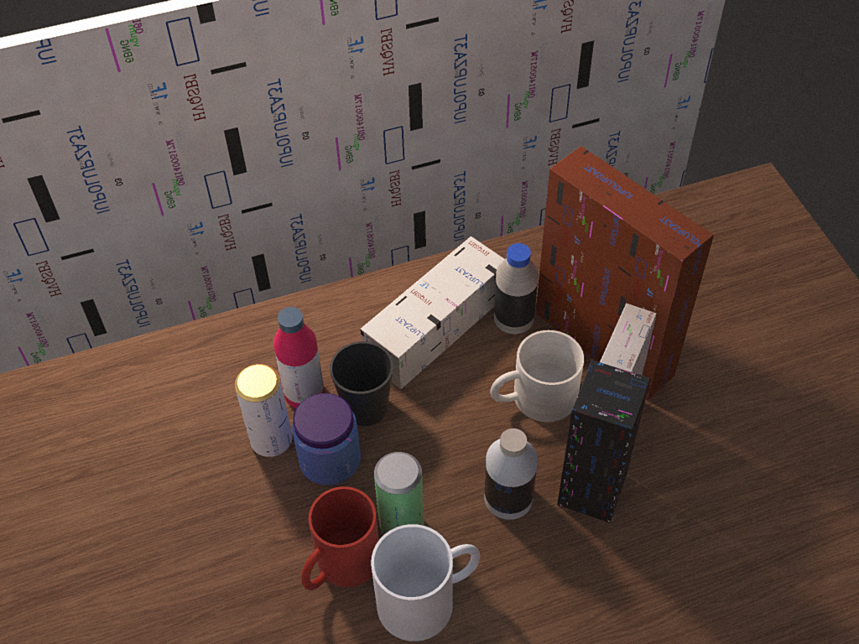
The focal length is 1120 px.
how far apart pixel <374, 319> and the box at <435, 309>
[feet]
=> 0.3
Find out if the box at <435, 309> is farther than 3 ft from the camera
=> Yes
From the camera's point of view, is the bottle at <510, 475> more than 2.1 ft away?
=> Yes
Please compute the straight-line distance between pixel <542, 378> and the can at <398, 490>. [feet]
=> 1.1
